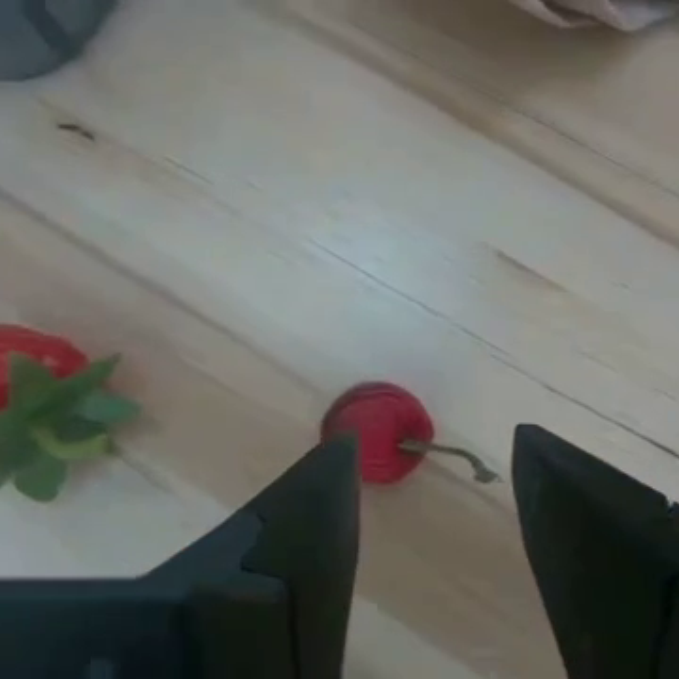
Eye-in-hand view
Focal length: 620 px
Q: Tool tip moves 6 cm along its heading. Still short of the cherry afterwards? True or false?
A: False.
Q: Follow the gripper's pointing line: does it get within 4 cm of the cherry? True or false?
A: True.
